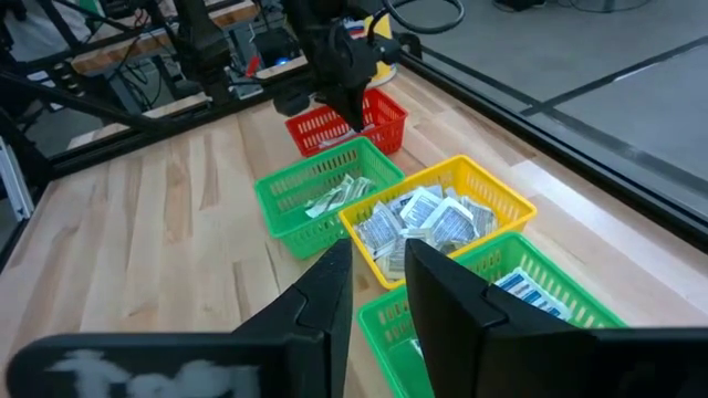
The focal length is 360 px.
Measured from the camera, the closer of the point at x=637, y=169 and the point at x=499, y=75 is the point at x=637, y=169.
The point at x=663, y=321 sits twenty-seven centimetres from the camera.
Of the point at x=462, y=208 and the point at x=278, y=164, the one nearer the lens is the point at x=462, y=208.
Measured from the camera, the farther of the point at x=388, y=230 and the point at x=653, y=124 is the point at x=653, y=124.
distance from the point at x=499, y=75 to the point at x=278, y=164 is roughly two hundred eight centimetres
